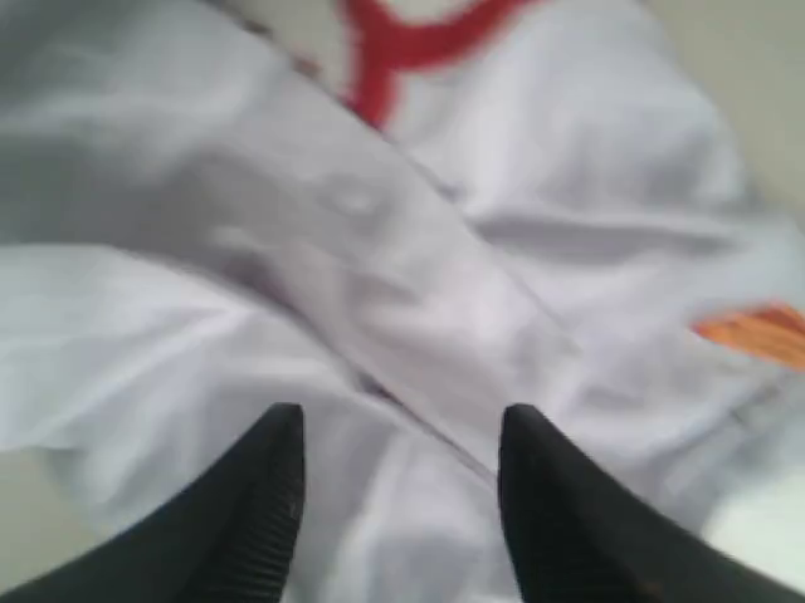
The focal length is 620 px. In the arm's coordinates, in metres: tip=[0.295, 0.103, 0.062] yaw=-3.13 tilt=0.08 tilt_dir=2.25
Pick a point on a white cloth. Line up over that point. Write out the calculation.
White cloth: at (414, 289)
Where the gripper would land: (384, 283)
Error right in the image ≈ 0.010 m
Error up in the image ≈ -0.002 m
Image right, in the arm's axes = (cos(yaw), sin(yaw)) = (cos(-3.13), sin(-3.13)) = (-1.000, -0.012)
Image up, in the arm's axes = (-sin(yaw), cos(yaw)) = (0.012, -1.000)
Move = error right * image right + error up * image up = 0.010 * (-1.000, -0.012) + (-0.002) * (0.012, -1.000) = (-0.010, 0.002) m
Target = tip + move = (0.295, 0.103) + (-0.010, 0.002) = (0.285, 0.105) m
Distance to move = sqrt((-0.010)^2 + 0.002^2) = 0.010 m
Lined up before the move (within 0.02 m)? 0.010 < 0.02, so yes
